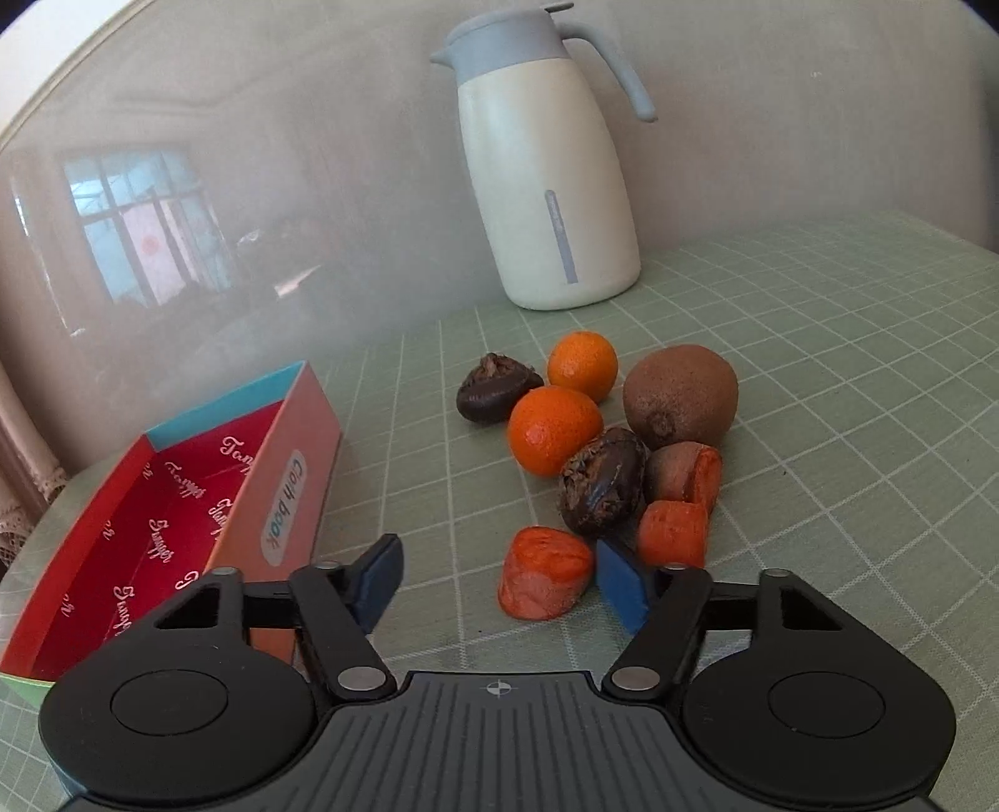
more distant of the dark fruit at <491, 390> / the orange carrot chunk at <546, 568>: dark fruit
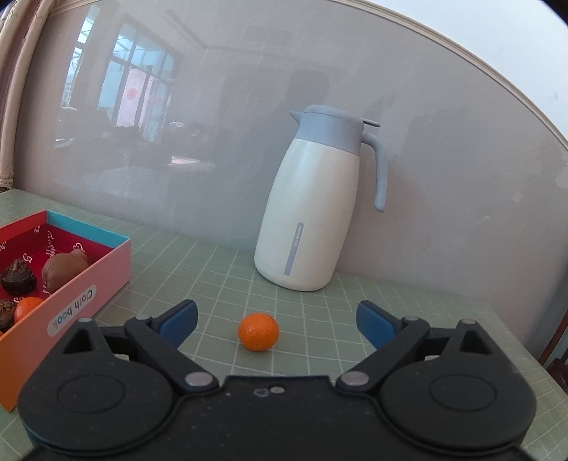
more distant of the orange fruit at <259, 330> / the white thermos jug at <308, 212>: white thermos jug
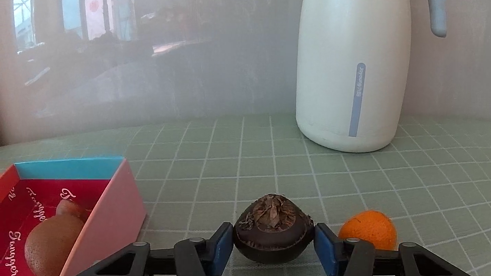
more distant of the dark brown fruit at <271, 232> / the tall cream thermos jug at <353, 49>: tall cream thermos jug
